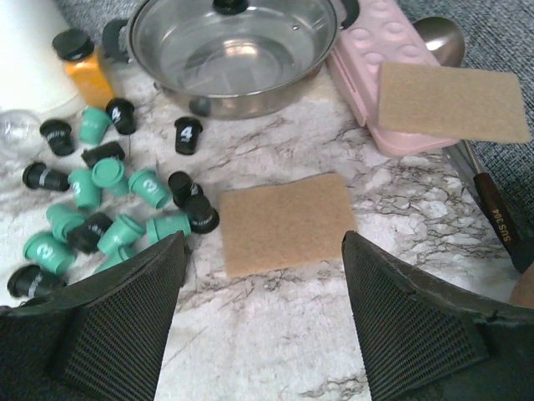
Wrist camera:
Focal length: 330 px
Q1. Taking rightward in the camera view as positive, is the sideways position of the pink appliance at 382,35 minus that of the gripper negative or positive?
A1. Positive.

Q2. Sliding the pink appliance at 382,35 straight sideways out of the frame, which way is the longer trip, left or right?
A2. Left.

